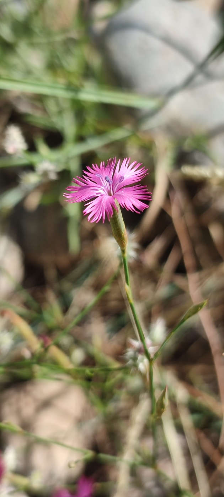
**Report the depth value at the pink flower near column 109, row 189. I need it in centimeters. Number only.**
18.0

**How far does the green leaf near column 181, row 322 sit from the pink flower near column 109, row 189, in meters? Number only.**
0.053

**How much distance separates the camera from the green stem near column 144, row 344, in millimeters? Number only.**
193

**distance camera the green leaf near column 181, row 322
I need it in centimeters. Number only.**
19.1

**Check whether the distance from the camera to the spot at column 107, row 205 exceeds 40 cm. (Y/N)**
N

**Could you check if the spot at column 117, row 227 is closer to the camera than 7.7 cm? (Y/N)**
N

